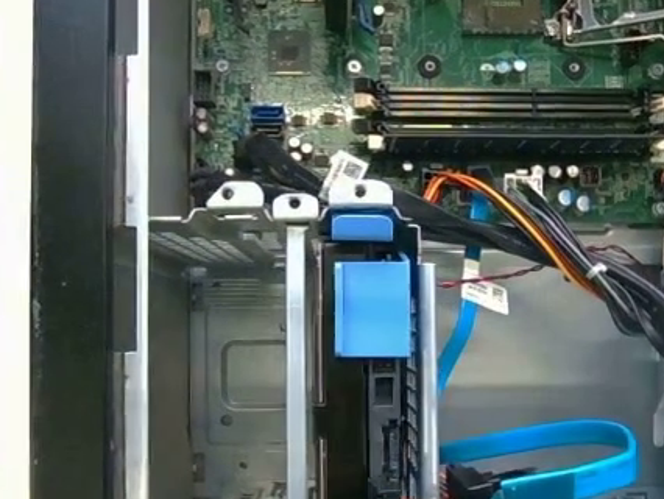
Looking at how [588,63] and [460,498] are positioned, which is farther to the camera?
[588,63]

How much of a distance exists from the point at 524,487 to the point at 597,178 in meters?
0.227

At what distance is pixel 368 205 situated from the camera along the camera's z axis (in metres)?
0.169

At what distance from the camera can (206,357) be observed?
1.050 feet

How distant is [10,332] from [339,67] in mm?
219

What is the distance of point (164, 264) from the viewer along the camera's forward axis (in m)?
0.267

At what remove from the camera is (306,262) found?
178mm

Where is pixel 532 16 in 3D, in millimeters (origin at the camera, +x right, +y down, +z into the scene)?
(104, -120, 325)

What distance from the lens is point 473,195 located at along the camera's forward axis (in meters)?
0.283

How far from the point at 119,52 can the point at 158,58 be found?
0.285 ft

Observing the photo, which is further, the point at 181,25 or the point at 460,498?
the point at 181,25

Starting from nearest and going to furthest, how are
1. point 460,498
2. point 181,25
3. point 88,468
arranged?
point 460,498 < point 88,468 < point 181,25

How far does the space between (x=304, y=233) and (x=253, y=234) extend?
4.2 cm

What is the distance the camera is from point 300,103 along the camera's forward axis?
1.047 feet

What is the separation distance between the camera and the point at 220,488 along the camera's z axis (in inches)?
12.14

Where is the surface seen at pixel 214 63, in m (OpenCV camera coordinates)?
(-0.059, -0.093, 0.321)

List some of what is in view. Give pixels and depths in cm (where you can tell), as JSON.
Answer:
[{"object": "blue flat cable", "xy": [547, 491]}, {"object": "disk", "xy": [371, 307], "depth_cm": 16.8}]

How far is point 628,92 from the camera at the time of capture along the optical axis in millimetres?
314
